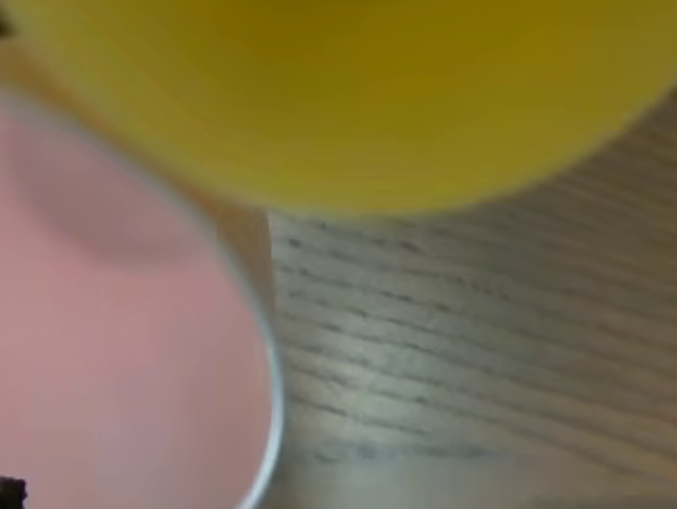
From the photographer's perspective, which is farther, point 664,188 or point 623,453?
point 623,453

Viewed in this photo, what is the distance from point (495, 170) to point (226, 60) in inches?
1.53

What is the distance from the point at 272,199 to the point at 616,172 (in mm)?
116

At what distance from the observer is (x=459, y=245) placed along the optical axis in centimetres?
17.7

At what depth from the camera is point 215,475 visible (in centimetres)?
10.9

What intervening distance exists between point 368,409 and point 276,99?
0.123 metres

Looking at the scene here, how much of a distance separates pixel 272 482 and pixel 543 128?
15.7cm

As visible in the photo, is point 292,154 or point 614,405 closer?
point 292,154

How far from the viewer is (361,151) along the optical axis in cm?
8.6

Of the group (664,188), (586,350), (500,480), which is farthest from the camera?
(500,480)

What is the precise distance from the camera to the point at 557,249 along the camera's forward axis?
177 mm

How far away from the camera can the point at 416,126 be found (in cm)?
9.1

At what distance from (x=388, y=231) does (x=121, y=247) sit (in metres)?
0.061

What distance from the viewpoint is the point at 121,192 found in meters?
0.168

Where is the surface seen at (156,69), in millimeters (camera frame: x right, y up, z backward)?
(-20, 21, -83)

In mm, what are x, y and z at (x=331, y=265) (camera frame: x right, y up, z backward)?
(-1, -3, -179)

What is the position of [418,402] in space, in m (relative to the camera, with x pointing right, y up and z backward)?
(0.022, -0.040, -0.198)

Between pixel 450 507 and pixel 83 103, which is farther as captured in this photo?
pixel 450 507

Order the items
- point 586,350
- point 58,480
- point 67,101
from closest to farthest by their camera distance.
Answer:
point 67,101, point 58,480, point 586,350

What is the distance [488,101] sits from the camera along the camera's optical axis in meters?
0.092

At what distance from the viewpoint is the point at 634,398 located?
0.653 feet

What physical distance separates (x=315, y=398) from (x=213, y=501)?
3.61 inches

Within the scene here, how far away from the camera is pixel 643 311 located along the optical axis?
7.33 inches
